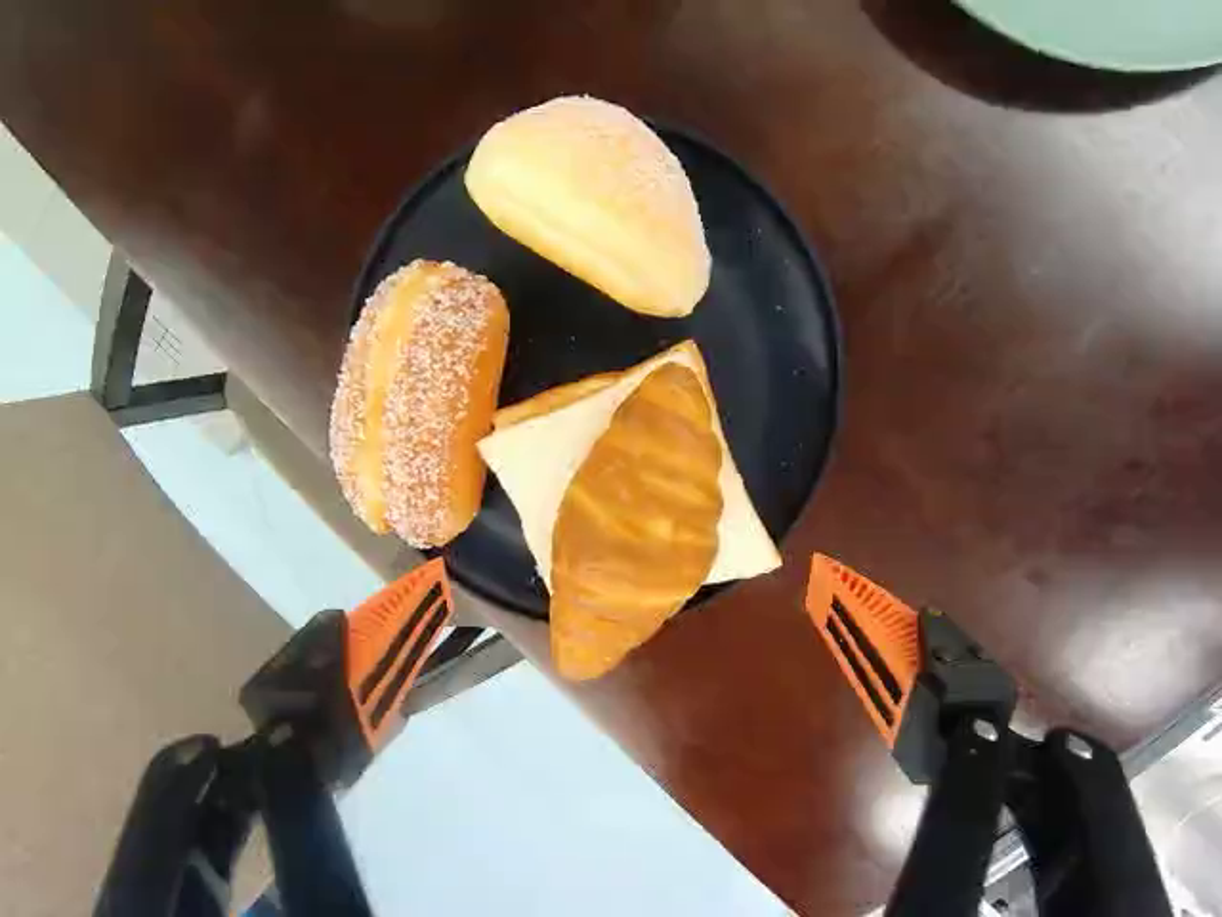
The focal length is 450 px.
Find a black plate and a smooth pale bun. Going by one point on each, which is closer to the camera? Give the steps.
Black plate: pixel (760, 325), depth ~ 22.3 cm
Smooth pale bun: pixel (575, 176), depth ~ 17.3 cm
Comparison: 17.3 < 22.3
Closer: smooth pale bun
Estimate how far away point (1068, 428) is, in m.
0.223
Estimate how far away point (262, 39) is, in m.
0.231
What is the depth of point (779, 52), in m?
0.208
